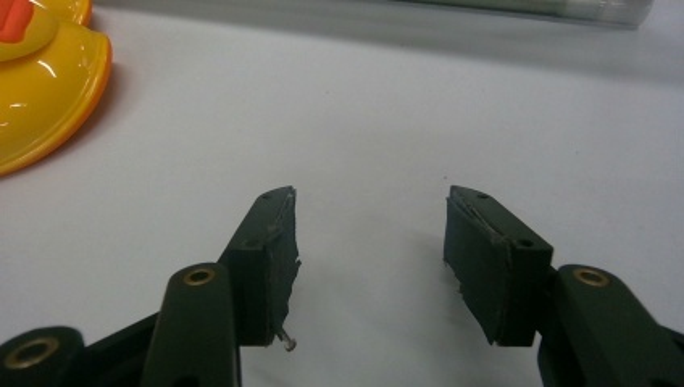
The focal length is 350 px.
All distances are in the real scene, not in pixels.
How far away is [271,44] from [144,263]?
13.5 centimetres

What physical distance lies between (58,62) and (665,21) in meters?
0.288

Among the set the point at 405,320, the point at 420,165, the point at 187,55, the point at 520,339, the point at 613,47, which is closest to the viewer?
the point at 520,339

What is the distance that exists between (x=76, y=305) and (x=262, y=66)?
137mm

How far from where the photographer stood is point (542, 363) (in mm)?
69

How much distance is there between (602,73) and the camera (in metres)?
0.152

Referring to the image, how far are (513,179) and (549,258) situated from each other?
0.069 meters

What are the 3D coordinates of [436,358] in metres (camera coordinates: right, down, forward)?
(0.027, 0.048, 0.100)

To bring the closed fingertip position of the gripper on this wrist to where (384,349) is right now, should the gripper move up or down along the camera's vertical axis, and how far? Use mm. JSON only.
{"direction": "down", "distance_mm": 40}

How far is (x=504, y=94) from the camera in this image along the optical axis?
0.501ft

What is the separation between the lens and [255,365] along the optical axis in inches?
4.16

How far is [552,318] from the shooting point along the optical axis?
66 millimetres

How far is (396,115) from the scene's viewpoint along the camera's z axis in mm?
155

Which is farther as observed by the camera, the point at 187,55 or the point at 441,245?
the point at 187,55

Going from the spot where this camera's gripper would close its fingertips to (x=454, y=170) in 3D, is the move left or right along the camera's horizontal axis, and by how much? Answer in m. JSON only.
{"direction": "right", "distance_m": 0.035}

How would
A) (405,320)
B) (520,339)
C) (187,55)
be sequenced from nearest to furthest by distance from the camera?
1. (520,339)
2. (405,320)
3. (187,55)

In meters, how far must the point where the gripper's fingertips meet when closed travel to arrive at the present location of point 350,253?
0.018

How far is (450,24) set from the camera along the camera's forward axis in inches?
7.30

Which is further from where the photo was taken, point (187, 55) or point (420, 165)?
point (187, 55)

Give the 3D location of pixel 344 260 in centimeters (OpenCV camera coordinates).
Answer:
(0.1, 2.3, 12.1)

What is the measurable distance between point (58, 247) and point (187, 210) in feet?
0.180

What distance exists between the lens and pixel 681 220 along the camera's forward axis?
112 mm

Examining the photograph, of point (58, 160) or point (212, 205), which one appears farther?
point (58, 160)

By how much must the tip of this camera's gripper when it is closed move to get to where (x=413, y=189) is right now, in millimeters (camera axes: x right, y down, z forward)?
(18, -8, 20)

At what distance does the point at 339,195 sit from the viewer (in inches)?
5.35

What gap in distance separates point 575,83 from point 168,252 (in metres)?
0.182

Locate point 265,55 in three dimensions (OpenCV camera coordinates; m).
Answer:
(-0.042, -0.077, 0.195)
